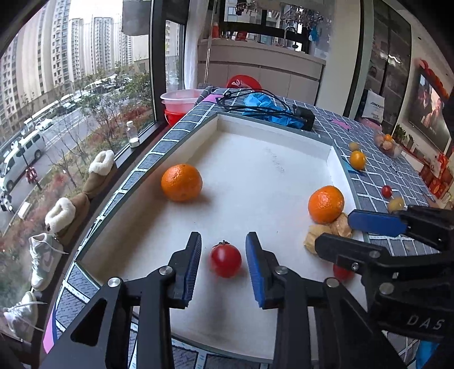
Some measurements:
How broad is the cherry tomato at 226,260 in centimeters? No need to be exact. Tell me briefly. Around 2 centimeters, I'd say.
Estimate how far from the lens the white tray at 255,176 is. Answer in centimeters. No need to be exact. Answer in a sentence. It's about 21 centimeters away.
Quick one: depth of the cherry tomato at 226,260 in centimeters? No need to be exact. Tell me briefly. Maybe 11 centimeters.
